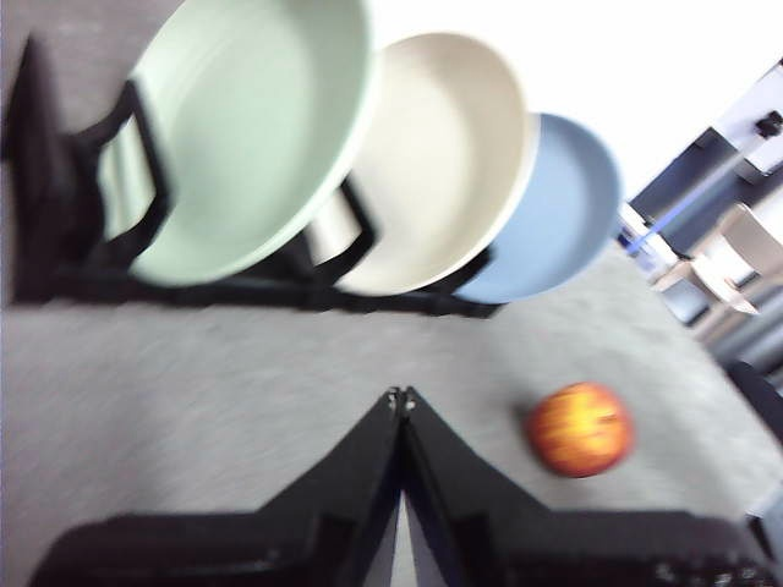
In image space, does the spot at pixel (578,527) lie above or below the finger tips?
below
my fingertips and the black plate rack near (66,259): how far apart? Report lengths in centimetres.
23.6 centimetres
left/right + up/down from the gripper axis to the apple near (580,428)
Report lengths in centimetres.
13.6 centimetres to the right and 17.2 centimetres down
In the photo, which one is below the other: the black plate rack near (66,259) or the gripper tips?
the gripper tips
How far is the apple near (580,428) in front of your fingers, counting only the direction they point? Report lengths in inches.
9.7 inches
